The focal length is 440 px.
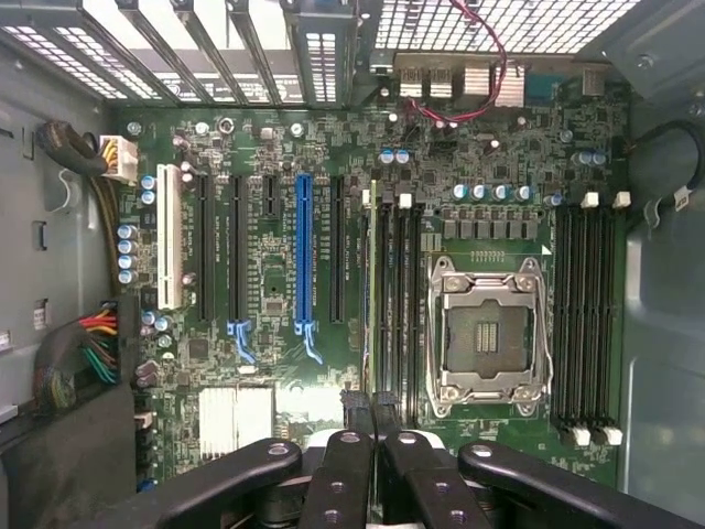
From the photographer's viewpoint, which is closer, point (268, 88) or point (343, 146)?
point (268, 88)

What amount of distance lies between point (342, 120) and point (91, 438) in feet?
0.727

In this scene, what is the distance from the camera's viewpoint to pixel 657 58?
0.204m

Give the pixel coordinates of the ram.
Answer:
[371, 287]

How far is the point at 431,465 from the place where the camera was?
9.5 cm

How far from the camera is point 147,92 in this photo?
0.798ft

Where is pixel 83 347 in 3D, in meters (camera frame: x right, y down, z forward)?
(-0.139, 0.040, 0.223)

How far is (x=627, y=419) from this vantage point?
0.280 meters

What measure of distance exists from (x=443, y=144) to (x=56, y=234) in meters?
0.221

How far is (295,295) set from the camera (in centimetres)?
26.8

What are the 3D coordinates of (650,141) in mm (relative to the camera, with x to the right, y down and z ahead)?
(180, -77, 258)

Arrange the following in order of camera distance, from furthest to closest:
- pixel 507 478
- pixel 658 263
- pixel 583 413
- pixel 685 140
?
pixel 583 413, pixel 658 263, pixel 685 140, pixel 507 478

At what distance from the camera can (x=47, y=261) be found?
0.709 ft

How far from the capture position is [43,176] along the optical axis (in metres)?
0.212

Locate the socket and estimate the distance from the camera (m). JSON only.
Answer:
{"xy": [487, 332], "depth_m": 0.276}

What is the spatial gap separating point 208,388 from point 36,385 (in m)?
0.094

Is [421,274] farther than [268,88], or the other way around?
[421,274]

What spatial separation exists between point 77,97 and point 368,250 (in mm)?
184

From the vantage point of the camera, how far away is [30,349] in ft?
0.666
